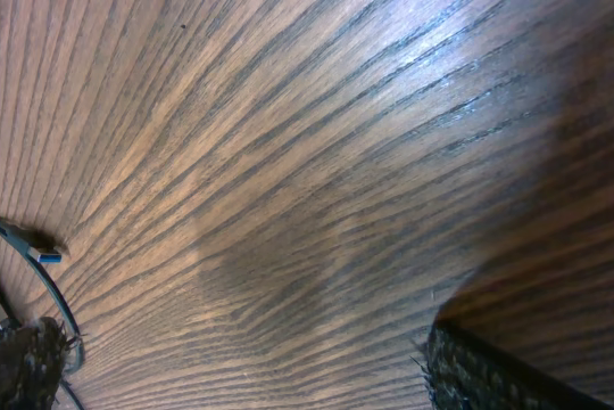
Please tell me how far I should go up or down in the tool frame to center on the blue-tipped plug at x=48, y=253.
4.1 centimetres down.

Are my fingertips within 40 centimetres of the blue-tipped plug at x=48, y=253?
Yes.

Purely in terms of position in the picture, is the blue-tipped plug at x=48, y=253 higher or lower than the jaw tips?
Higher.

